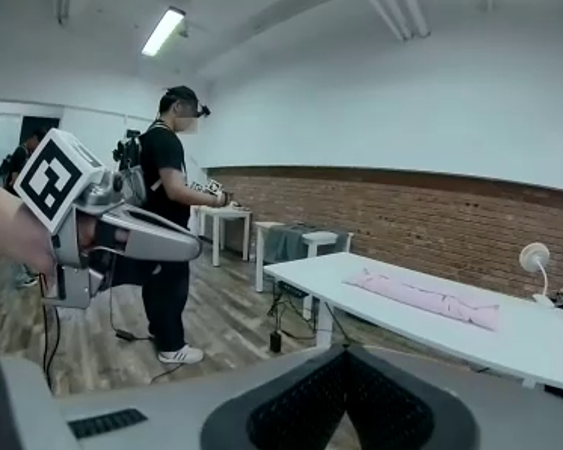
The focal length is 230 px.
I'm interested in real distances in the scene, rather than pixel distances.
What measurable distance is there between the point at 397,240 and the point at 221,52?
12.258ft

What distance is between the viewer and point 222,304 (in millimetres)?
2138

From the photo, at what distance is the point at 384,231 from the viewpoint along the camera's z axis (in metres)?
2.032

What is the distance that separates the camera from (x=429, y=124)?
5.167ft

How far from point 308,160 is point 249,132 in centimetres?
130.2

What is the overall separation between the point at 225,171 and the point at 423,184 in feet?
10.819

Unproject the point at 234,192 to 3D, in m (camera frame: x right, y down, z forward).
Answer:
(-0.781, -0.533, 3.876)

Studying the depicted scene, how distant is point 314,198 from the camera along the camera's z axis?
264.9cm

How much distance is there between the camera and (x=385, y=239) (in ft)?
6.626

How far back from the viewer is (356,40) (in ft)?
6.671

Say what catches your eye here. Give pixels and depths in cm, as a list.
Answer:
- small fan [536, 258]: 62.4 cm

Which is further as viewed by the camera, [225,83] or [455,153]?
[225,83]

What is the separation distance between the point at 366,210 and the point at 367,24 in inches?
81.66

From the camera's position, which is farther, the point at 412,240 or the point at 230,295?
the point at 230,295

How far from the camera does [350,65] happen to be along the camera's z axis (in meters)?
2.105

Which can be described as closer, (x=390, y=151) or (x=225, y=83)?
(x=390, y=151)

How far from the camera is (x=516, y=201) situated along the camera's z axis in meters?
1.163

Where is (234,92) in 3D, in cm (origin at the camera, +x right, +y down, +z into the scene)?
(-87.6, -222.0, 371.3)
